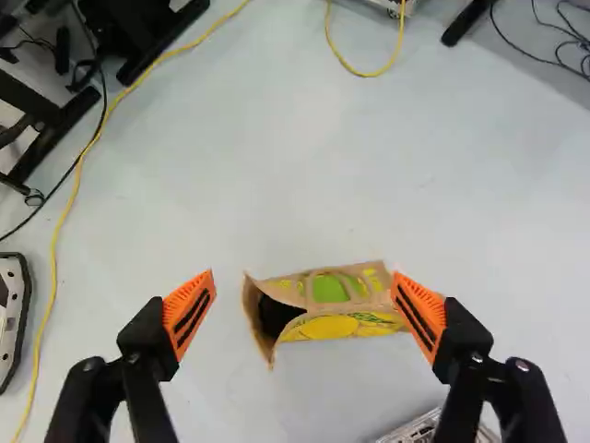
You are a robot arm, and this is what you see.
**Question:** In this picture, how far from the camera is the surface at <205, 375>?
**Answer:** 0.738 metres

**Question:** whether the surface at <489, 392> is farther from the viewer than the surface at <243, 185>
Write 1 for yes and 0 for no.
**Answer:** 0

**Question:** From this vantage point, how far off is the surface at <147, 254>?
**Answer:** 0.837 metres

**Question:** How far does the surface at <270, 398> lie from the point of view of this shot?
**Answer:** 0.709 metres

